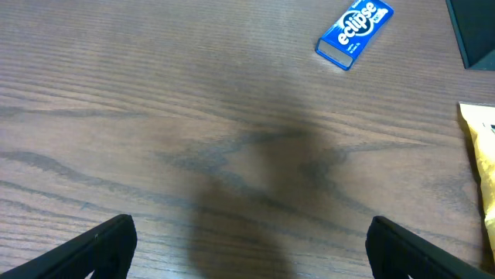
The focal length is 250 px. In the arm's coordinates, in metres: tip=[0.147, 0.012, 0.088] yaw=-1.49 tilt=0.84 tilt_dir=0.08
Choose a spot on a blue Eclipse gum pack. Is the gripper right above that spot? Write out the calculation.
Blue Eclipse gum pack: at (341, 45)
Spot straight below the gripper: (247, 235)
Offset right in the image ≈ 0.082 m
Offset up in the image ≈ 0.160 m
Image right, in the arm's axes = (cos(yaw), sin(yaw)) = (cos(-1.49), sin(-1.49)) = (0.081, -0.997)
Image up, in the arm's axes = (-sin(yaw), cos(yaw)) = (0.997, 0.081)
Move = offset right × image right + offset up × image up = 0.082 × (0.081, -0.997) + 0.160 × (0.997, 0.081) = (0.166, -0.069) m
New position = tip + move = (0.147, 0.012) + (0.166, -0.069) = (0.313, -0.057) m
Distance to move = √(0.166² + (-0.069)²) = 0.180 m
Lined up (within 0.02 m)? 0.180 ≥ 0.02, so no
